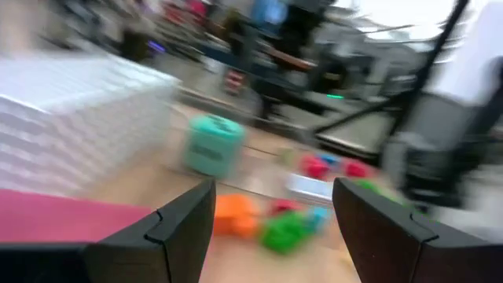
To center on the green block located at (285,231), the arm must translate right.
The separation between the fingertips and the teal die located at (215,141) measures 305mm.
The separation between the fingertips and the white basket located at (84,113) measures 252mm.
